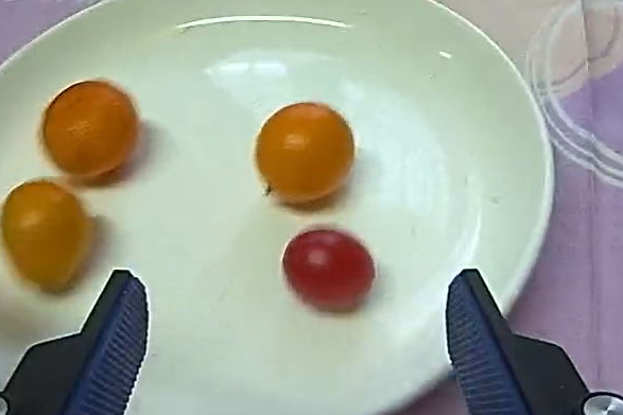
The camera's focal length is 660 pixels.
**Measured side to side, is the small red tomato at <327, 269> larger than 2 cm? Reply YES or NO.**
YES

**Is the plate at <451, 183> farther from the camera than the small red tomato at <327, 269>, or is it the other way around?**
plate

